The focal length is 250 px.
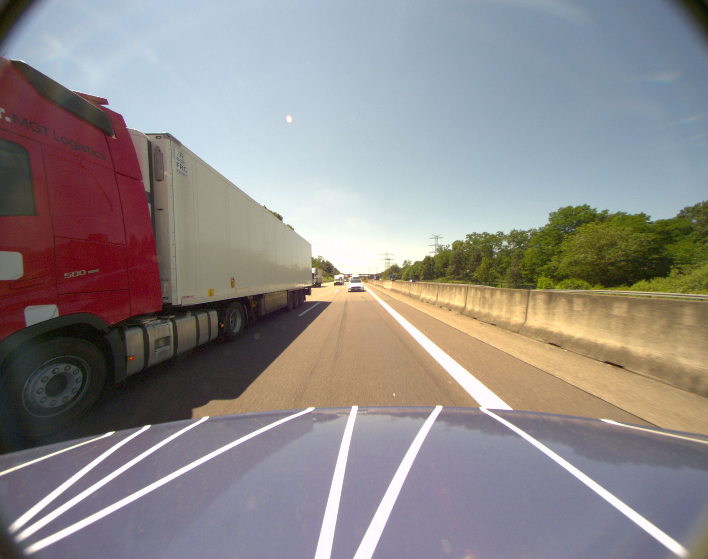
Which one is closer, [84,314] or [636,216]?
[84,314]

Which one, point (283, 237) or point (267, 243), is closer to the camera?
point (267, 243)

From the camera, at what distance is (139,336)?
3723 mm

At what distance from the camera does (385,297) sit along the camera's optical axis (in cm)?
1959

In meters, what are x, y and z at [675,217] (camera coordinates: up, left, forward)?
(17.99, -89.58, 69.56)

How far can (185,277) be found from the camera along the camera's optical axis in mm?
4502

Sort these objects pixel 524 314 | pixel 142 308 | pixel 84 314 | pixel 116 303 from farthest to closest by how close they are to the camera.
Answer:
1. pixel 524 314
2. pixel 142 308
3. pixel 116 303
4. pixel 84 314

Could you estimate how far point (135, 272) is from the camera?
3.61 meters

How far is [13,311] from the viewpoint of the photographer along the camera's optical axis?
2.30m

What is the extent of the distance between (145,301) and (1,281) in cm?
155

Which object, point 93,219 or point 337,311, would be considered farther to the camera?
point 337,311

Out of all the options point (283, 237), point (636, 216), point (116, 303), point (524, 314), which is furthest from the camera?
point (636, 216)

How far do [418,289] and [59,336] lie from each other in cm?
1686

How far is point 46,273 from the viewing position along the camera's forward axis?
255cm

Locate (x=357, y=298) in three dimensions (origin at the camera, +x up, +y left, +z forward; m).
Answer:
(-1.28, -0.19, 19.99)

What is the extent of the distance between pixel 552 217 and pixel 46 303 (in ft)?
342

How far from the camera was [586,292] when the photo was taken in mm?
30663

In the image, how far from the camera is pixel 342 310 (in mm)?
12813

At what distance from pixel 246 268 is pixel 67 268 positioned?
433 centimetres

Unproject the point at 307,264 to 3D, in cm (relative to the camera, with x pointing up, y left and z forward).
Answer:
(111, 305, 1581)

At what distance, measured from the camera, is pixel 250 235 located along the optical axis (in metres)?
7.23

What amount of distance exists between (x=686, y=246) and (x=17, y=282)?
93459mm

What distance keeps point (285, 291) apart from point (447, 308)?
7.39 metres
